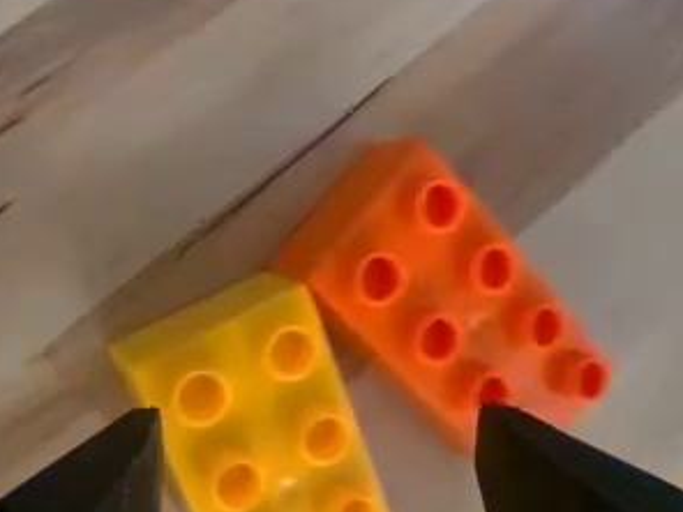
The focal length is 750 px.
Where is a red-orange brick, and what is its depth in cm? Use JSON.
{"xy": [451, 289], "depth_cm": 13.3}
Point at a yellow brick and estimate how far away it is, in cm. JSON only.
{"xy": [278, 467], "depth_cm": 12.6}
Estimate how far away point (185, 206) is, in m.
0.133
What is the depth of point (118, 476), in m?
0.081
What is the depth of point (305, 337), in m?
0.123
